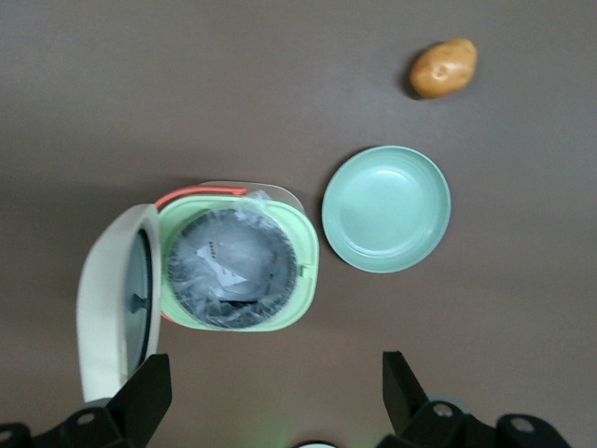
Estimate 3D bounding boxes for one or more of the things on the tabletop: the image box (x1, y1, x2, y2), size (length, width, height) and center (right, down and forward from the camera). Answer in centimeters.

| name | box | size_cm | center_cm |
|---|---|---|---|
| turquoise plate | [323, 146, 451, 273] | [19.5, 19.4, 2.0] | [13.6, -2.1, 56.2] |

